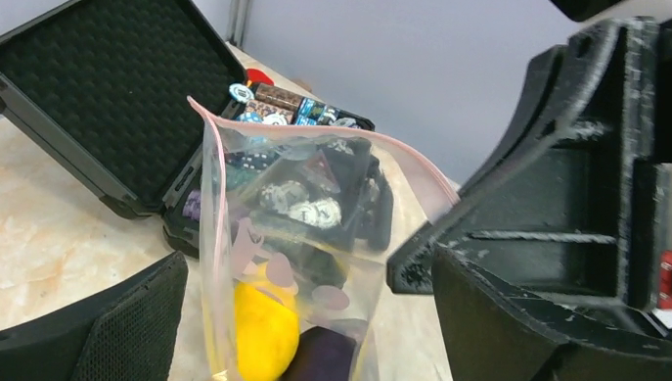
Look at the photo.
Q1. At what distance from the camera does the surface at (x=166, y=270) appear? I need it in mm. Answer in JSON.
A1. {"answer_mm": 123}

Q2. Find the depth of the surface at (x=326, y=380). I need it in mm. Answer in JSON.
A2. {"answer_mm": 326}

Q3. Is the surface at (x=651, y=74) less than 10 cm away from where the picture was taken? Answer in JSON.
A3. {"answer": false}

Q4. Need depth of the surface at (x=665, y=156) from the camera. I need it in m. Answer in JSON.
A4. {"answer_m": 0.152}

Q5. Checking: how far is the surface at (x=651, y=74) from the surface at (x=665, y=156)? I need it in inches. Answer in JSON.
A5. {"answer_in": 1.1}

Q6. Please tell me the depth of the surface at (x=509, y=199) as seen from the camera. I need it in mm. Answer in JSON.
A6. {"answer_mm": 163}

